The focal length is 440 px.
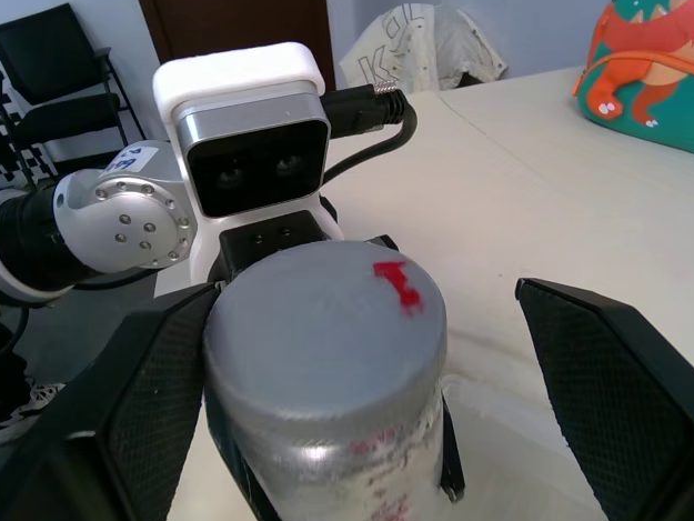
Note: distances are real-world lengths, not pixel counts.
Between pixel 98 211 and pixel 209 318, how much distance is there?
0.534 feet

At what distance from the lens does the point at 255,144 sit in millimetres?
129

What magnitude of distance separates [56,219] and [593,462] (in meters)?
0.25

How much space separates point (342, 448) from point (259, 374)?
20mm

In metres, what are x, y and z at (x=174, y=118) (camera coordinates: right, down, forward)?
(-0.049, -0.040, 0.125)

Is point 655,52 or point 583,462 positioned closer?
point 583,462

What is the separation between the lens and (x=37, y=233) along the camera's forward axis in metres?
0.23

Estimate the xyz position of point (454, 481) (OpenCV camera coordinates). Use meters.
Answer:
(0.028, 0.057, 0.114)

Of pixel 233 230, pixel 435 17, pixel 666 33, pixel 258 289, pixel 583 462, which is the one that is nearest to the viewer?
pixel 583 462

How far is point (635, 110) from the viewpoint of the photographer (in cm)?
51.6

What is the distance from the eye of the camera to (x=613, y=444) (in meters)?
0.07

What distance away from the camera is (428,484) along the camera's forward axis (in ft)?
0.34

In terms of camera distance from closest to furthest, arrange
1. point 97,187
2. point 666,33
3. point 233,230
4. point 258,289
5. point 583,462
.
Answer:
point 583,462 < point 258,289 < point 233,230 < point 97,187 < point 666,33

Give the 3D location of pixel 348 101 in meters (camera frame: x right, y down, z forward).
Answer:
(0.001, -0.056, 0.157)

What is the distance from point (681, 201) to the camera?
1.379ft

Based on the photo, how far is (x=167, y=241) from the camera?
239 millimetres

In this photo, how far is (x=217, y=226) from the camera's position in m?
0.16

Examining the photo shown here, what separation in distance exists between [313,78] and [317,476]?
10.8 centimetres

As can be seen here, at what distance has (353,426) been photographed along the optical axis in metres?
0.08

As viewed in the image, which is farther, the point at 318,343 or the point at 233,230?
the point at 233,230

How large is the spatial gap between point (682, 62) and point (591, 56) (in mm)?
117
